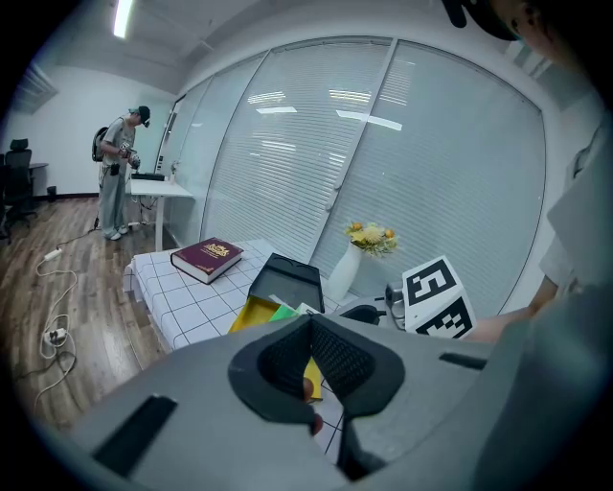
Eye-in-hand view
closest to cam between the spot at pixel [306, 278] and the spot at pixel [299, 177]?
Should be the spot at pixel [306, 278].
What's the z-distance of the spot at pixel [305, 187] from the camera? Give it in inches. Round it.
I'd say 29 in.
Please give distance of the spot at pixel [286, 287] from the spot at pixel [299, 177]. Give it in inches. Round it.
23 in or so.
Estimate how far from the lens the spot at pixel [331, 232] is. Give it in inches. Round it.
28 in or so.
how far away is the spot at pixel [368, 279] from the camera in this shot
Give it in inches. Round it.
Maybe 26 in.
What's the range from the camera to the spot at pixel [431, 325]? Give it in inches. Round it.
About 4 in from the camera.
